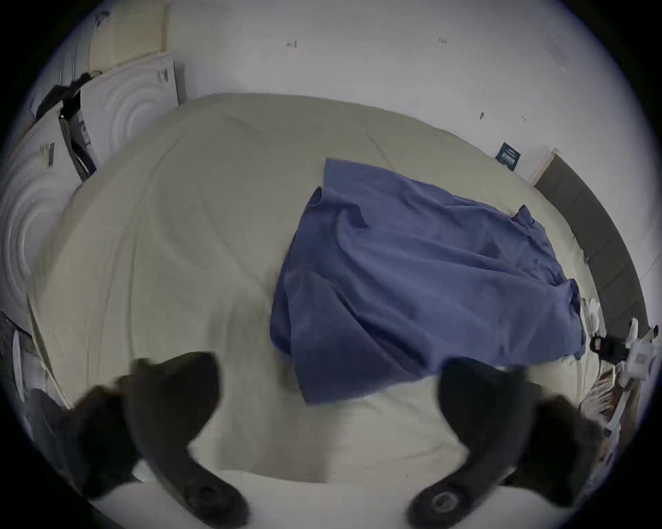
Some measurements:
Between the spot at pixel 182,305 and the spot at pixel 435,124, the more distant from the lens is the spot at pixel 435,124.
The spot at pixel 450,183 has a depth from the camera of 0.321 meters.
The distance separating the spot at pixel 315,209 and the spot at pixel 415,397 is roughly 0.212 meters.
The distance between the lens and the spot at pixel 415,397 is 0.129 meters.
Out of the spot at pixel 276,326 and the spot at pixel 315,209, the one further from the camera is the spot at pixel 315,209.
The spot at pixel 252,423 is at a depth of 0.102 meters.
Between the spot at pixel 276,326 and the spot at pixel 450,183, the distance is 0.392 meters.
